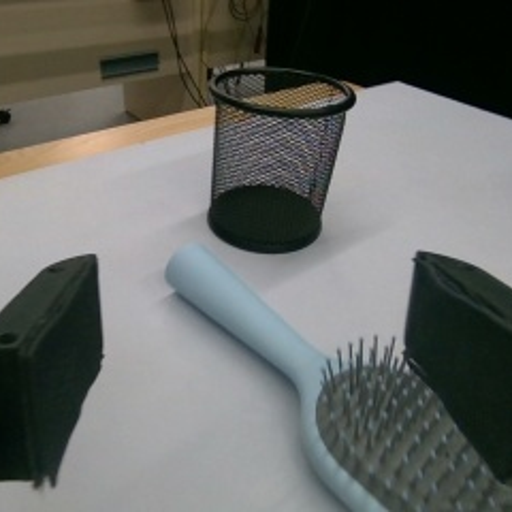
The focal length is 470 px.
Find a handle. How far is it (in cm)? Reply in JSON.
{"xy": [201, 280], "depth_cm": 25.4}
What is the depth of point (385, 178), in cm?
40.7
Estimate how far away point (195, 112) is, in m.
0.575
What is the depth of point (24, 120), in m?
2.017
